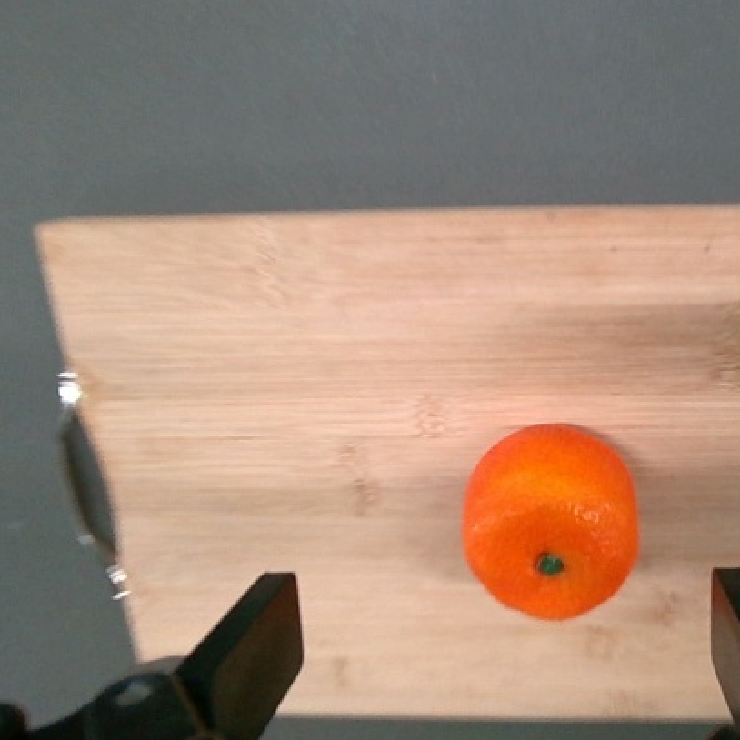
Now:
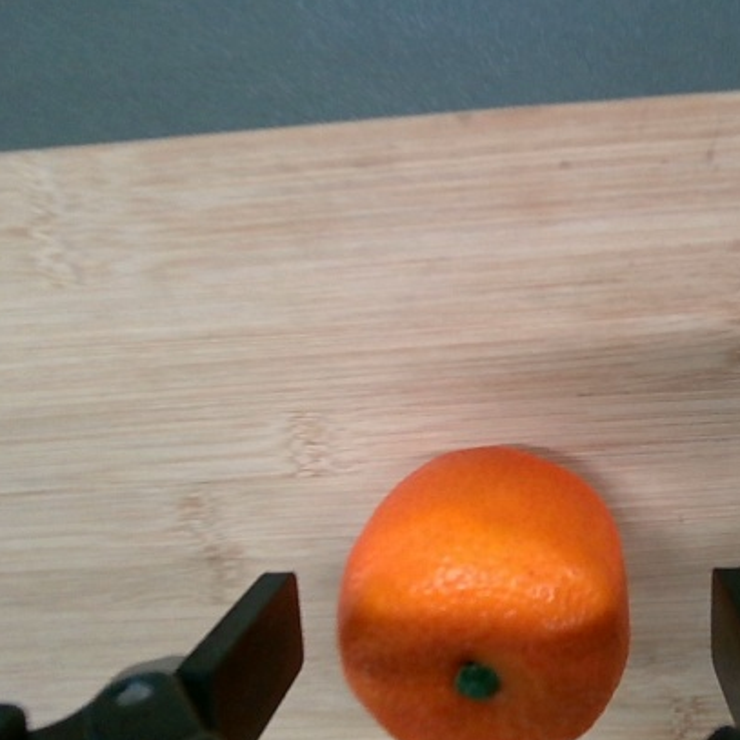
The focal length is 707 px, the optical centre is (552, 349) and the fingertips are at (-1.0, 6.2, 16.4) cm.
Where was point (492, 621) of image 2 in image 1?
[562, 531]
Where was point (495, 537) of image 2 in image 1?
[564, 483]
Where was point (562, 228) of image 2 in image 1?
[609, 288]
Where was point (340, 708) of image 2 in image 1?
[437, 588]
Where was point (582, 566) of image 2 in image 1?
[615, 503]
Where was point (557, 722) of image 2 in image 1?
[594, 590]
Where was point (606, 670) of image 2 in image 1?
[625, 562]
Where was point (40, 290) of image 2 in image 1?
[260, 307]
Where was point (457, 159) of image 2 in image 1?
[544, 241]
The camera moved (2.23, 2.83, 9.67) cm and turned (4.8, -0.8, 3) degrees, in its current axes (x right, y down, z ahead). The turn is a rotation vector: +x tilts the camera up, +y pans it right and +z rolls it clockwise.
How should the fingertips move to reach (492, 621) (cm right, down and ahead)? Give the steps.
Match in image 1: (562, 531)
Lens distortion: small
With the camera's turn undone = (562, 531) rotated by (-4.8, 0.8, -3) degrees = (584, 595)
Disparity in x = 584 - 492 = 92 px
Pixels from centre = 584 - 552 = 32 px
Depth = (focal length · move right - pixels from centre · move ahead) / disparity = (707 · 2.23 - 32 · 9.67) / 92 = (1576.61 - 309.44) / 92 = 1267.17 / 92 = 13.8 cm
Right of the camera = (x - centre x) · depth / focal length = (492 - 552) · 13.8 / 707 = -1.2 cm
Down from the camera = (y - centre y) · depth / focal length = (621 - 349) · 13.8 / 707 = 5.3 cm
From the fingertips = (right, down, depth) - fingertips = (-1.2, 5.3, 13.8) - (-1.0, 6.2, 16.4) = (-0.2, -0.9, -2.6) cm
Between the fingers? maybe
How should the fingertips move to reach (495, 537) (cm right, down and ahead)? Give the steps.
Match in image 1: (564, 483)
Lens distortion: small
With the camera's turn undone = (564, 483) rotated by (-4.8, 0.8, -3) degrees = (583, 544)
Disparity in x = 583 - 495 = 88 px
Pixels from centre = 583 - 552 = 31 px
Depth = (focal length · move right - pixels from centre · move ahead) / disparity = (707 · 2.23 - 31 · 9.67) / 88 = (1576.61 - 299.77) / 88 = 1276.84 / 88 = 14.5 cm
Right of the camera = (x - centre x) · depth / focal length = (495 - 552) · 14.5 / 707 = -1.2 cm
Down from the camera = (y - centre y) · depth / focal length = (537 - 349) · 14.5 / 707 = 3.9 cm
From the fingertips = (right, down, depth) - fingertips = (-1.2, 3.9, 14.5) - (-1.0, 6.2, 16.4) = (-0.2, -2.3, -1.9) cm
Between the fingers? no
